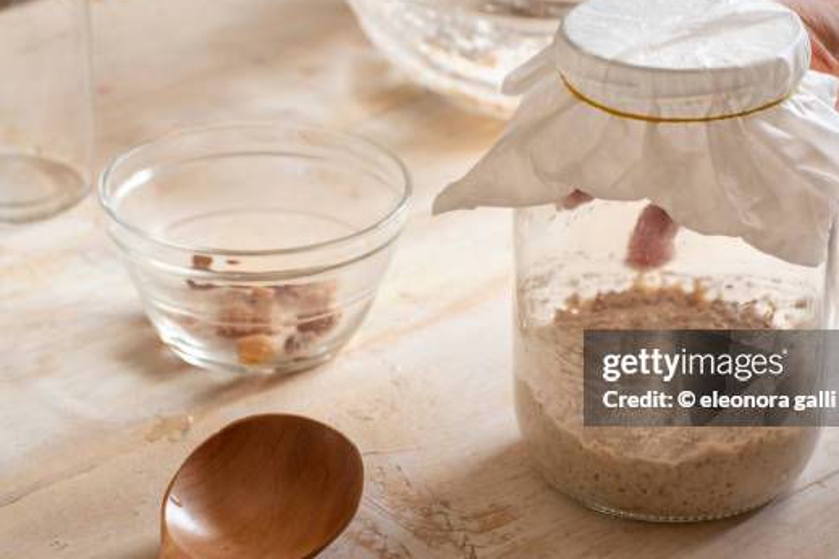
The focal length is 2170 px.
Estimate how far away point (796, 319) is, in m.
0.810
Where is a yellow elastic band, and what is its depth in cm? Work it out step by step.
Position in the image: (658, 118)
Edges: (574, 97), (789, 97)
Apparent size = 789 - 574 = 215 px
Actual size ≈ 7.3 cm
Depth = focal length * actual size / apparent size = 2170 * 7.3 / 215 = 73.7 cm
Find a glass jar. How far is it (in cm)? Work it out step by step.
Position in the image: (647, 301)
Edges: (556, 207), (731, 514)
Apparent size = sqrt((731 - 556)^2 + (514 - 207)^2) = 353 px
Actual size ≈ 13.3 cm
Depth = focal length * actual size / apparent size = 2170 * 13.3 / 353 = 81.8 cm
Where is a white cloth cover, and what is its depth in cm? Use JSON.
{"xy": [695, 160], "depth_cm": 74.5}
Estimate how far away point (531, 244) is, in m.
0.831
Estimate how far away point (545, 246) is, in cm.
83.0
